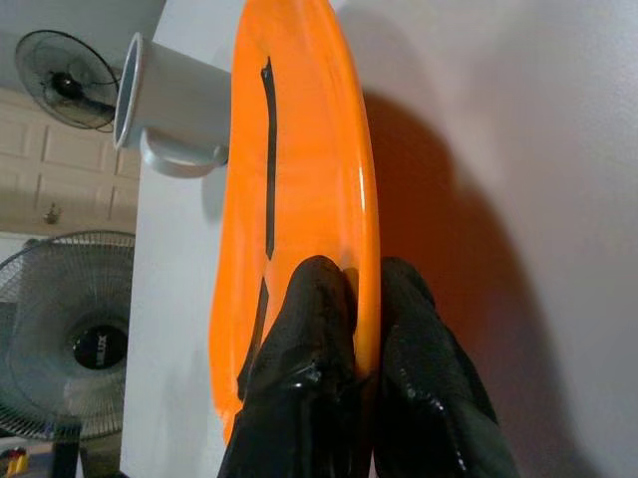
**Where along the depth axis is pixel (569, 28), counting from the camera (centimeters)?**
about 9.8 centimeters

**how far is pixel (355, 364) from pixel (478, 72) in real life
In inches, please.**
about 3.8 inches

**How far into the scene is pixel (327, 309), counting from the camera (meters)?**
about 0.070 meters

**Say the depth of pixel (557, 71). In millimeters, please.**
about 99 millimeters

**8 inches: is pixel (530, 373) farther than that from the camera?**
no

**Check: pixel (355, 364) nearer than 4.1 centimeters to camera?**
no

